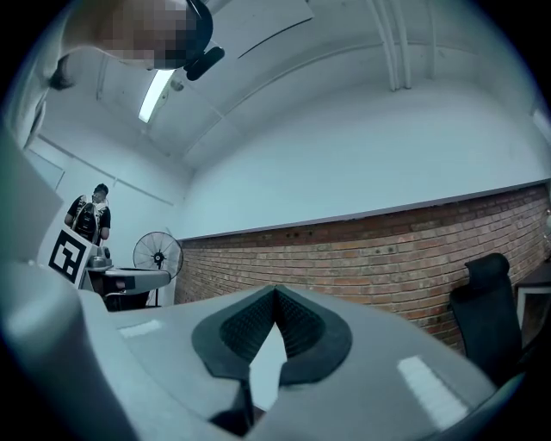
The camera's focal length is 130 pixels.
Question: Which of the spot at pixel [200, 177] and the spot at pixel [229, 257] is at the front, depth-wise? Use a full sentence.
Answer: For the spot at pixel [200, 177] versus the spot at pixel [229, 257], closer to the camera is the spot at pixel [229, 257].

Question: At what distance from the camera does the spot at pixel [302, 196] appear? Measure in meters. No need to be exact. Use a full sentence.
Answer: Relative to the camera, the spot at pixel [302, 196] sits at a depth of 1.0 meters.

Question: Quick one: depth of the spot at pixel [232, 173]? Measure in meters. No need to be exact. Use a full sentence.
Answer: The z-distance from the camera to the spot at pixel [232, 173] is 1.8 meters.

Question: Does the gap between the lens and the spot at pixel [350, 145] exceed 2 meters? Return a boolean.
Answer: False

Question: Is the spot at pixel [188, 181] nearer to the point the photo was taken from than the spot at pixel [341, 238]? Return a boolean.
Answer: False

